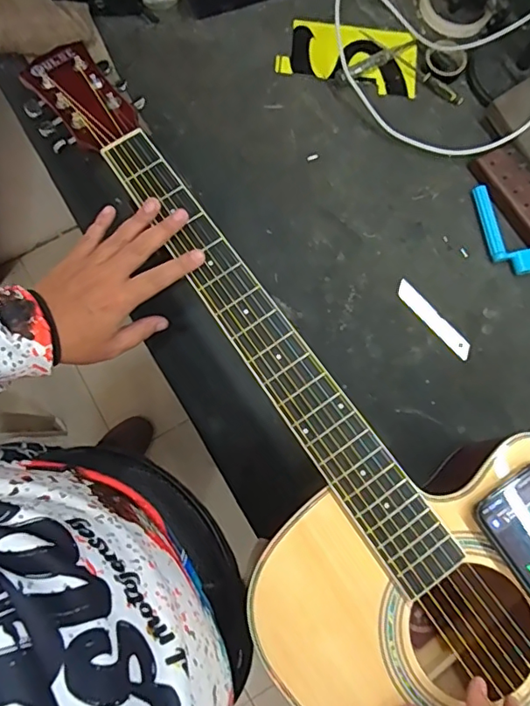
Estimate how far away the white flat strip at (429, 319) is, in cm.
58.4
